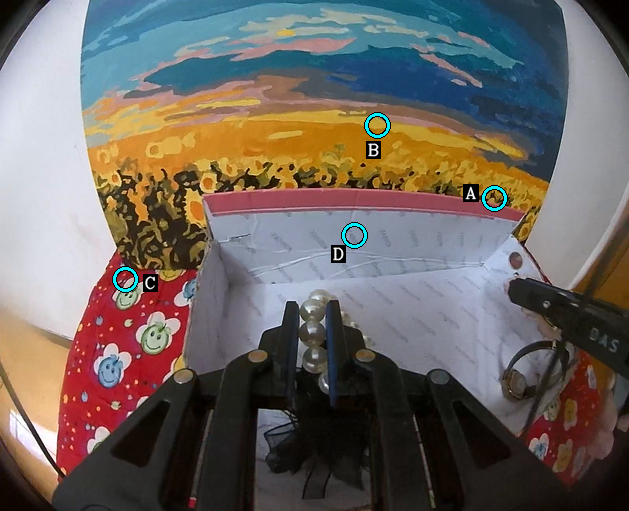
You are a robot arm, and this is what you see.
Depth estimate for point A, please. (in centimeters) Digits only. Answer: 18.8
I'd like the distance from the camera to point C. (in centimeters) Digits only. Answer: 18.7
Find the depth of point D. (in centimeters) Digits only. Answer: 17.4
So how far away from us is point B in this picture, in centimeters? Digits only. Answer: 14.7
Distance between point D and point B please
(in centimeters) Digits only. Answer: 8.2
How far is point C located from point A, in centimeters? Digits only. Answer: 38.0
